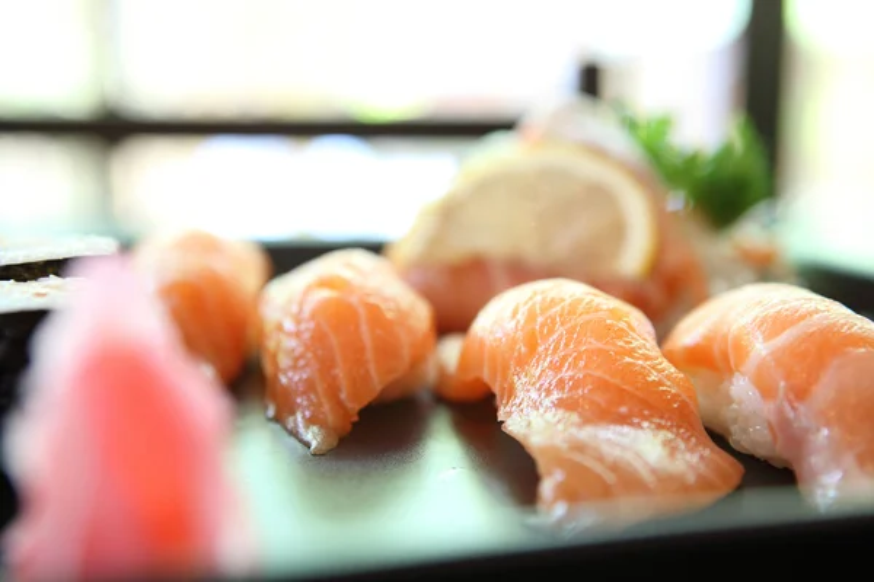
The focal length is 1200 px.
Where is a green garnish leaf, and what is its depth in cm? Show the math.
Location: (708, 169)
Edge pixels: (621, 115), (771, 195)
Size in pixels = √((771 - 621)² + (195 - 115)²) = 170 px
Real size ≈ 4.8 cm
Depth = focal length × real size / size in pixels = 1200 × 4.8 / 170 = 33.9 cm
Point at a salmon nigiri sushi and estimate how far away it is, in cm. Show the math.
Location: (592, 405)
Edge pixels: (490, 303), (702, 507)
Size in pixels = √((702 - 490)² + (507 - 303)²) = 294 px
Real size ≈ 5.3 cm
Depth = focal length × real size / size in pixels = 1200 × 5.3 / 294 = 21.6 cm
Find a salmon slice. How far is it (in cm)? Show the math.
Location: (500, 277)
Edge pixels: (412, 285), (707, 280)
Size in pixels = √((707 - 412)² + (285 - 280)²) = 295 px
Real size ≈ 7.3 cm
Depth = focal length × real size / size in pixels = 1200 × 7.3 / 295 = 29.7 cm
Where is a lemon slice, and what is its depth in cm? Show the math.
Location: (542, 214)
Edge pixels: (417, 220), (656, 211)
Size in pixels = √((656 - 417)² + (220 - 211)²) = 239 px
Real size ≈ 6.0 cm
Depth = focal length × real size / size in pixels = 1200 × 6.0 / 239 = 30.1 cm
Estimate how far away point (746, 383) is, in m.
0.222
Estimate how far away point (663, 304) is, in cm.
29.5
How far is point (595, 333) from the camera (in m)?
0.222
